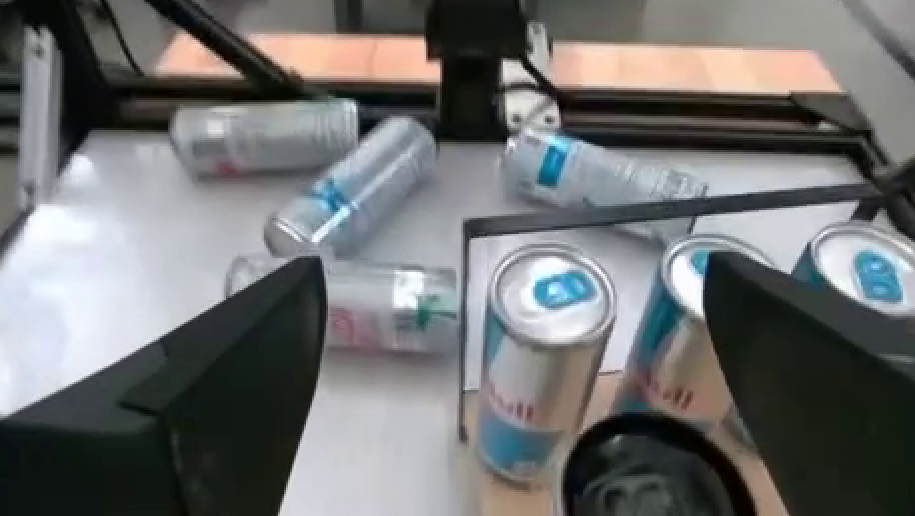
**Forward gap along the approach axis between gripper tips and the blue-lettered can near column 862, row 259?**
0.155 meters

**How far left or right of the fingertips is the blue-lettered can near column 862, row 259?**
right by 0.167 meters

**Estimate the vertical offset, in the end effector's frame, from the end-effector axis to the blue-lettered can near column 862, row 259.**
down by 0.073 meters

